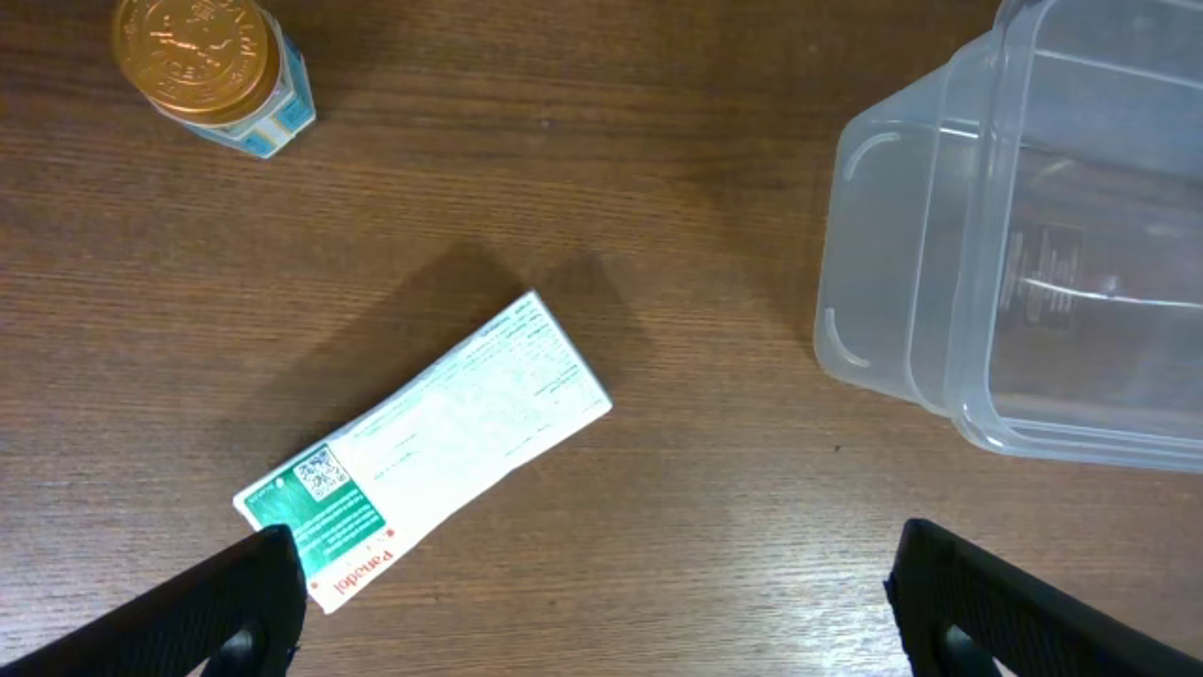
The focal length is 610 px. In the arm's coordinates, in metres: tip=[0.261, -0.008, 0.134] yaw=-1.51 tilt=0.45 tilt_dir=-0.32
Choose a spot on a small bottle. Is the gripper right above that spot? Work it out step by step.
Small bottle: at (207, 55)
Where the gripper would land: (541, 424)
Error right in the image ≈ -0.093 m
Error up in the image ≈ 0.107 m
Image right, in the arm's axes = (cos(yaw), sin(yaw)) = (cos(-1.51), sin(-1.51)) = (0.061, -0.998)
Image up, in the arm's axes = (-sin(yaw), cos(yaw)) = (0.998, 0.061)
Move = error right * image right + error up * image up = -0.093 * (0.061, -0.998) + 0.107 * (0.998, 0.061) = (0.101, 0.099) m
Goal = tip + move = (0.261, -0.008) + (0.101, 0.099) = (0.362, 0.091) m
Distance to move = sqrt(0.101^2 + 0.099^2) = 0.141 m
Lined up (within 0.02 m)? 0.141 >= 0.02, so no
